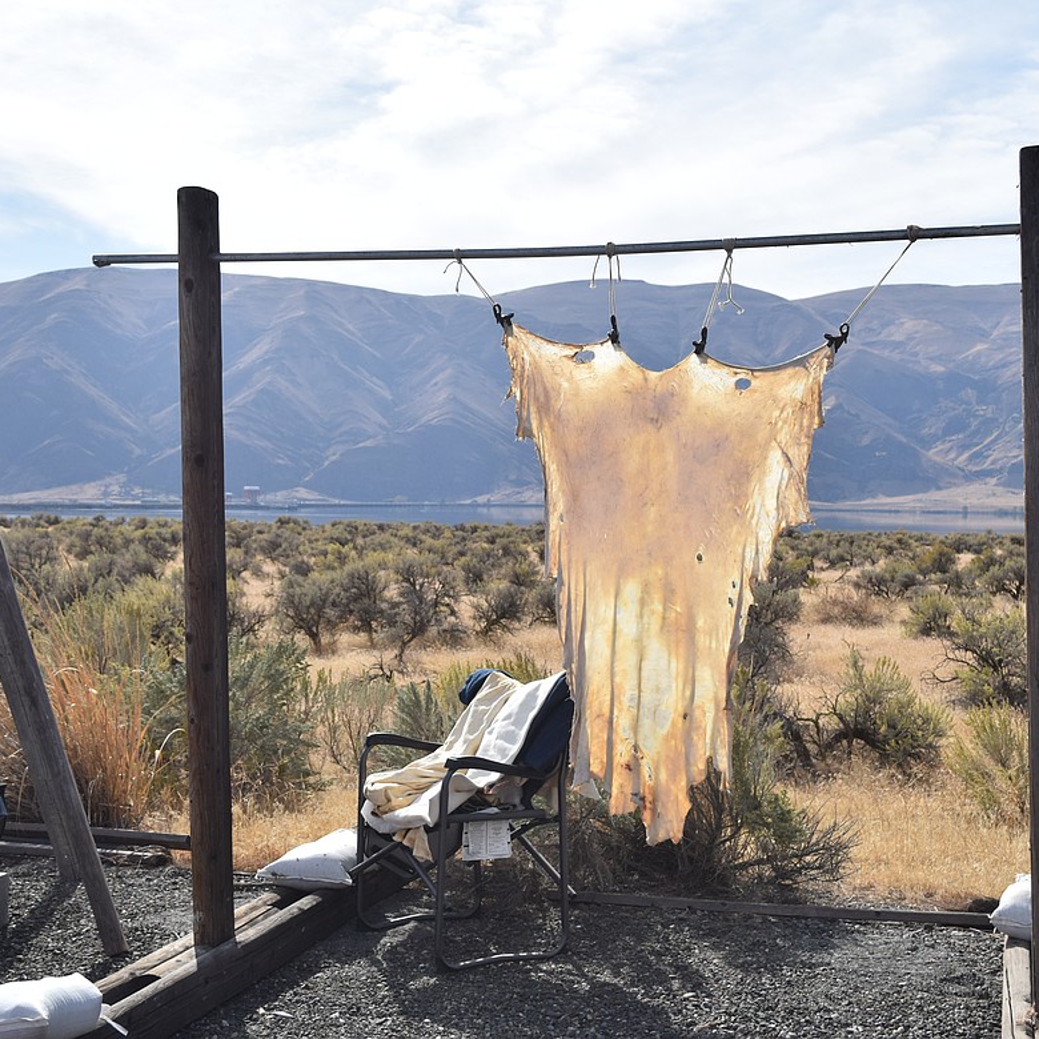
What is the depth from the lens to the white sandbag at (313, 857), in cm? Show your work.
Edges: (257, 871), (356, 862)
Real size parallel to the image plane ~ 35.2 cm
Apparent size = sqrt((356 - 257)**2 + (871 - 862)**2) = 99 px
Focal length ~ 1200 px
Distance from the camera = focal length * real size / apparent size = 1200 * 35.2 / 99 = 426.7 cm
